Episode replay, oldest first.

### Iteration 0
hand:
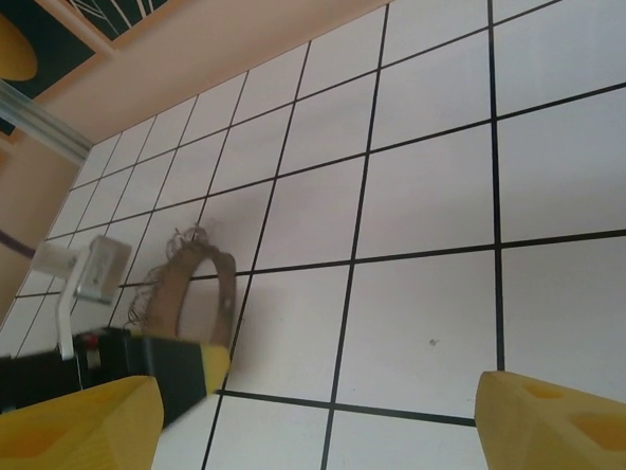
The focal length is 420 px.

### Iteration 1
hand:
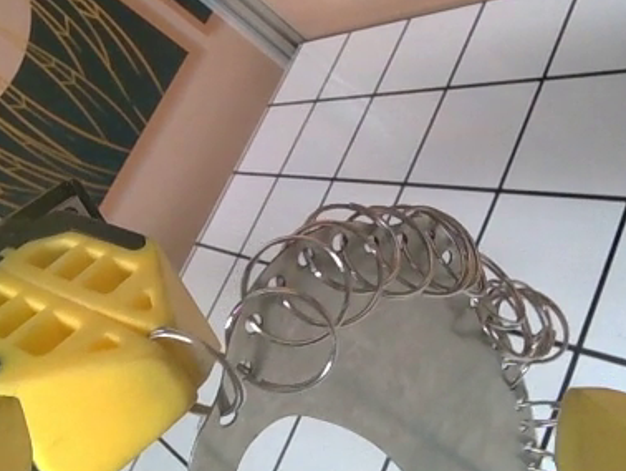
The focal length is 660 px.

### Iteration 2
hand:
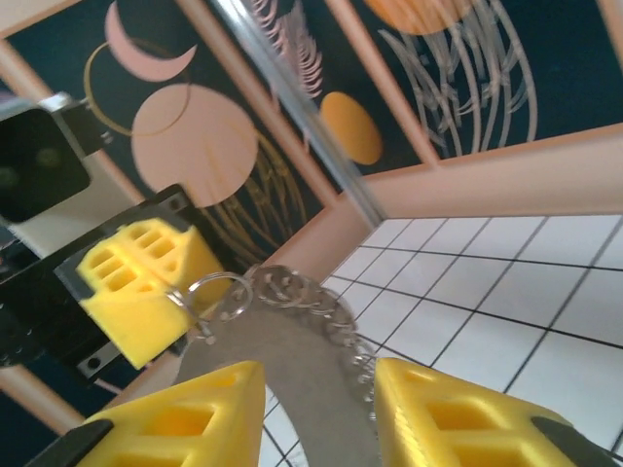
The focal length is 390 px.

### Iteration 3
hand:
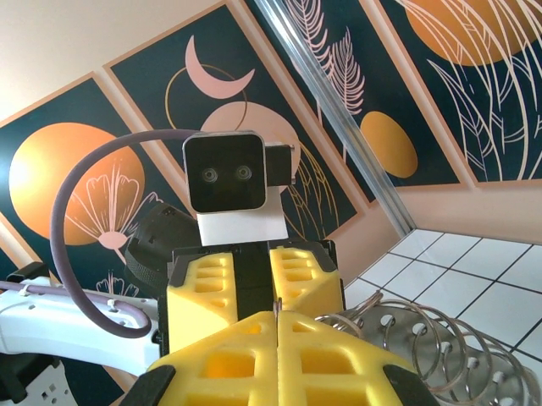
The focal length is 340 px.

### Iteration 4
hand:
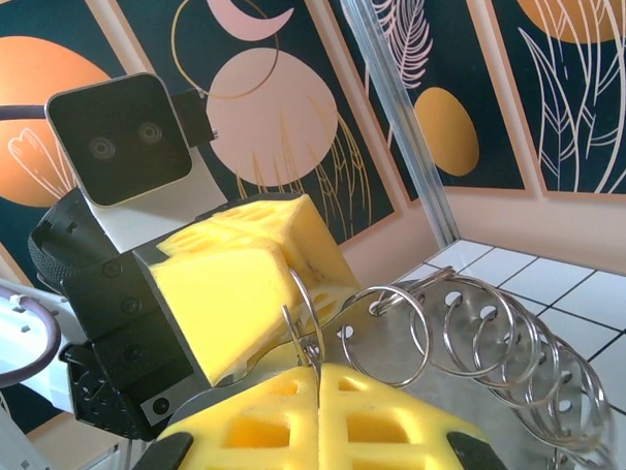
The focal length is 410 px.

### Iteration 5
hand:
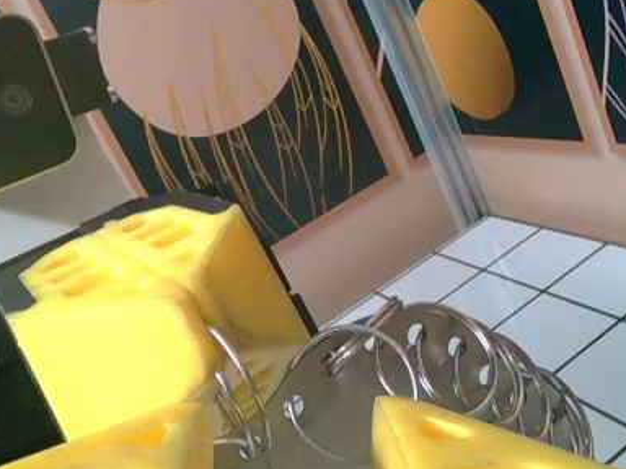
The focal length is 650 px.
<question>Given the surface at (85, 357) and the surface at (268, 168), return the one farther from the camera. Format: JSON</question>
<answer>{"value": "surface at (268, 168)"}</answer>
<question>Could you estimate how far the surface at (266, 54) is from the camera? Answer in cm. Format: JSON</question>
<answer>{"value_cm": 81.0}</answer>
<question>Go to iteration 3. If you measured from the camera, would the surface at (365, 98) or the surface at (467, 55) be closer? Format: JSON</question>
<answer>{"value": "surface at (467, 55)"}</answer>
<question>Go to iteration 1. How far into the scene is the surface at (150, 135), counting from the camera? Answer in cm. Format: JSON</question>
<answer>{"value_cm": 80.8}</answer>
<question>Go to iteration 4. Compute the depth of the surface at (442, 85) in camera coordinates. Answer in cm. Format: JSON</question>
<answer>{"value_cm": 71.9}</answer>
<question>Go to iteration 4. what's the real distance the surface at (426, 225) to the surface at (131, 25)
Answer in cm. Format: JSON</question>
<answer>{"value_cm": 68.7}</answer>
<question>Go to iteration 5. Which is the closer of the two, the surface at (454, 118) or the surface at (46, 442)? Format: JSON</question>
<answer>{"value": "surface at (46, 442)"}</answer>
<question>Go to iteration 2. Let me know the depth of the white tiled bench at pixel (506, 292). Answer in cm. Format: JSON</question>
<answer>{"value_cm": 49.9}</answer>
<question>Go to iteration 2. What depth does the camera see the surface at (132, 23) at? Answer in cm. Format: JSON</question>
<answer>{"value_cm": 73.9}</answer>
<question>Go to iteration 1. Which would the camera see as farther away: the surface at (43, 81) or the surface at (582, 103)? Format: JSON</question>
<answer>{"value": "surface at (43, 81)"}</answer>
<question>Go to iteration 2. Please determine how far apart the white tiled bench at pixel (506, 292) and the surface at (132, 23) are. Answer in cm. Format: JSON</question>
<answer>{"value_cm": 81.0}</answer>
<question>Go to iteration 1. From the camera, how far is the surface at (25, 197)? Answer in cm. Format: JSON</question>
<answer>{"value_cm": 73.2}</answer>
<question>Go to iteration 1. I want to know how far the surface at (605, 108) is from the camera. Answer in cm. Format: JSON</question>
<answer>{"value_cm": 45.9}</answer>
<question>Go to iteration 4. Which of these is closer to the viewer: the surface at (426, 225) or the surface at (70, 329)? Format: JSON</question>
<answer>{"value": "surface at (70, 329)"}</answer>
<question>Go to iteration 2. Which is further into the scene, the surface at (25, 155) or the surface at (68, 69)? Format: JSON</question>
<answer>{"value": "surface at (68, 69)"}</answer>
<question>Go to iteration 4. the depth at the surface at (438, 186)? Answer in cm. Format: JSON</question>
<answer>{"value_cm": 87.8}</answer>
